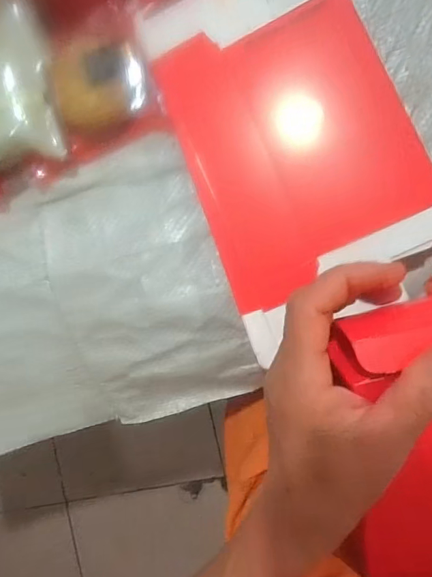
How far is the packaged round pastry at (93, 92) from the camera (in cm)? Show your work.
Endpoints: (49, 85), (149, 85)
Real span ≈ 7.7 cm
Span in pixels = 149 - 49 = 100 px
Focal length ≈ 440 px
Depth = focal length · real span / span in pixels = 440 · 7.7 / 100 = 33.9 cm
